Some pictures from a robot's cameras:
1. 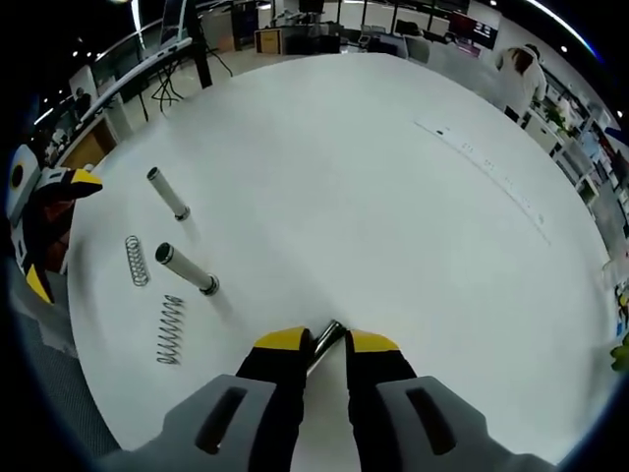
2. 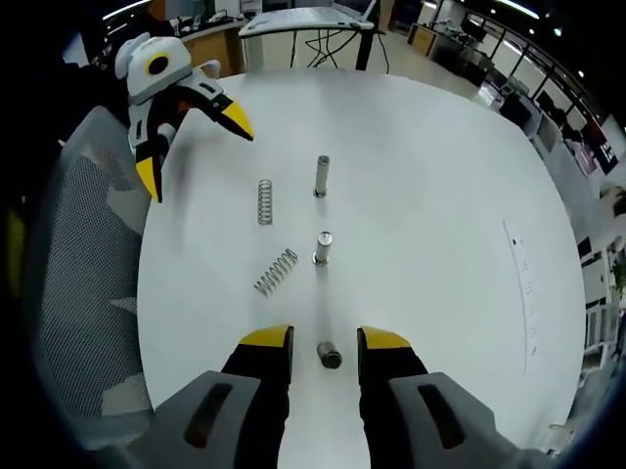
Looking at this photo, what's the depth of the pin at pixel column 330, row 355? About 13 centimetres
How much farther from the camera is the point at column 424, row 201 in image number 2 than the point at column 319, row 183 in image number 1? 7 centimetres
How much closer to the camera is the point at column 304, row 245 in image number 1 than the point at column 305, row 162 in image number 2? 11 centimetres
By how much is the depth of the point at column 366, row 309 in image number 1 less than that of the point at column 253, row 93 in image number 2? 19 centimetres
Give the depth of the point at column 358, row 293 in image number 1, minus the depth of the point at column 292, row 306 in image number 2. -6 centimetres
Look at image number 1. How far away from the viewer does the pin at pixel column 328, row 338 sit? About 12 centimetres
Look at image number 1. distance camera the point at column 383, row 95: About 31 centimetres
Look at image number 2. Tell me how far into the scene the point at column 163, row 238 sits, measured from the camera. About 21 centimetres
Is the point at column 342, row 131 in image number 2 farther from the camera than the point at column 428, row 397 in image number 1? Yes
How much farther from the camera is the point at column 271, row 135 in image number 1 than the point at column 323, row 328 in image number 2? 4 centimetres
